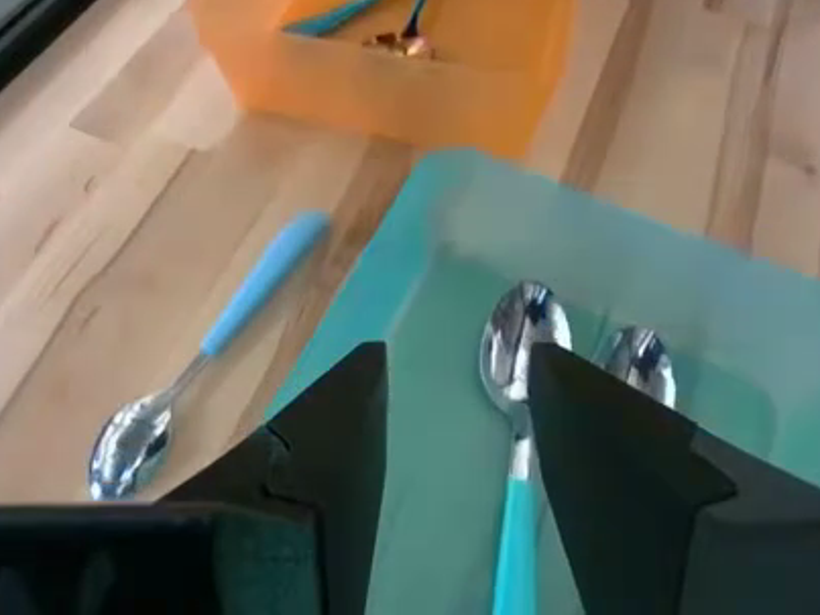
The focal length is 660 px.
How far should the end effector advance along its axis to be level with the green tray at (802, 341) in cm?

13.4

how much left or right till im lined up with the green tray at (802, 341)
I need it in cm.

right 14.7

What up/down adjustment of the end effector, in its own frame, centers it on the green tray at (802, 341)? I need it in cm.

down 6.4

